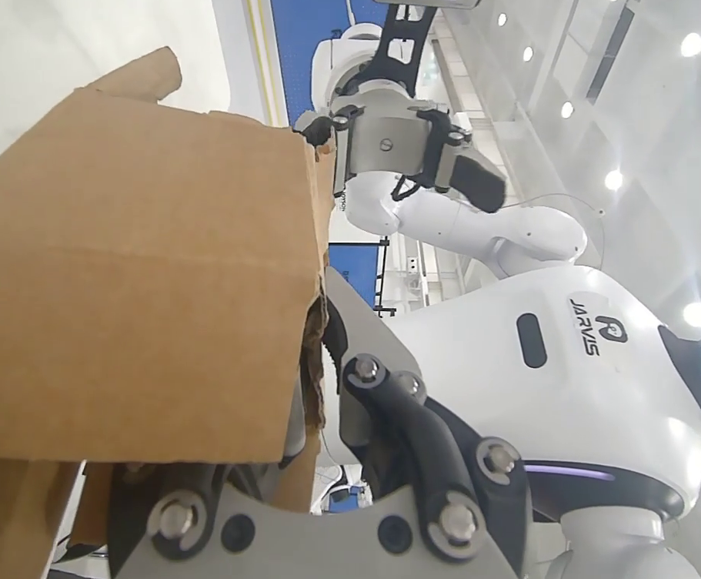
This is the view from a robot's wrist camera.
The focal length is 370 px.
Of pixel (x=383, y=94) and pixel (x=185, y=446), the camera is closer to pixel (x=185, y=446).
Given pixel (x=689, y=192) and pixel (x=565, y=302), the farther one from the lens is pixel (x=689, y=192).
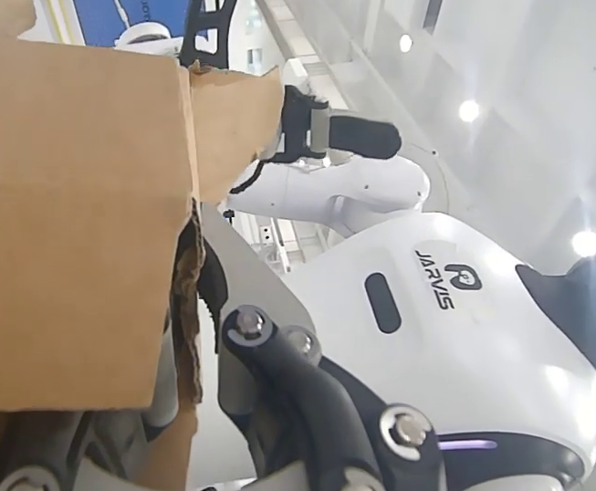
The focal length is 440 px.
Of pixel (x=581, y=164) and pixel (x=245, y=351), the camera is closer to pixel (x=245, y=351).
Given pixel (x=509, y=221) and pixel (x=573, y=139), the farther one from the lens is pixel (x=509, y=221).
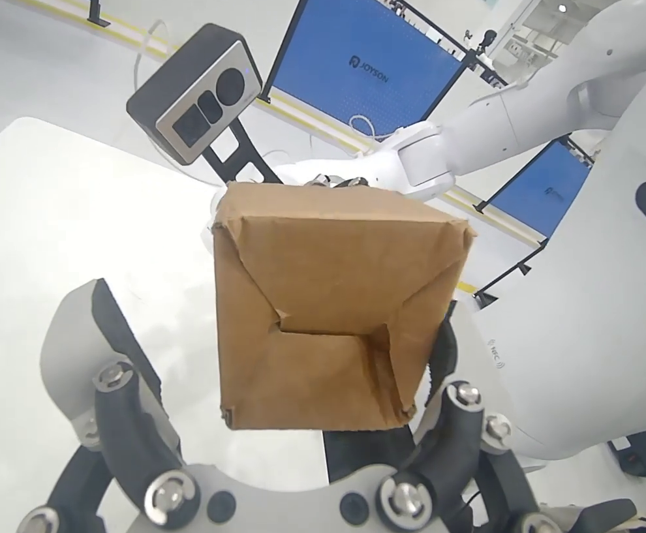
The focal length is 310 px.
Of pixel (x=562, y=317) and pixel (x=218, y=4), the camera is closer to pixel (x=562, y=317).
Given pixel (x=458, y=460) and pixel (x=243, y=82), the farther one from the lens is pixel (x=243, y=82).
